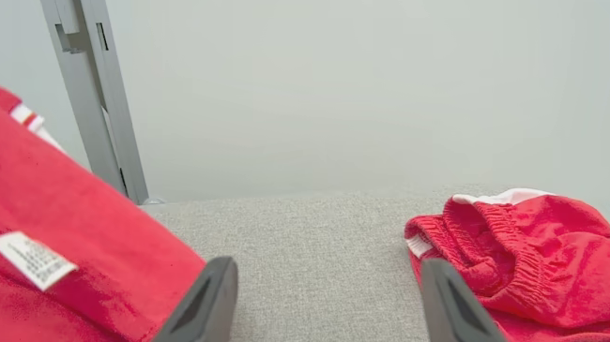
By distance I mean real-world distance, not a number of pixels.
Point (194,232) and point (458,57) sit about 529mm from each other.
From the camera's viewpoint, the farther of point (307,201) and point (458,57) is point (458,57).
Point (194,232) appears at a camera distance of 383mm.
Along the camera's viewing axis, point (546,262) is 265mm out.
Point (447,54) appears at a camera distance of 729mm.
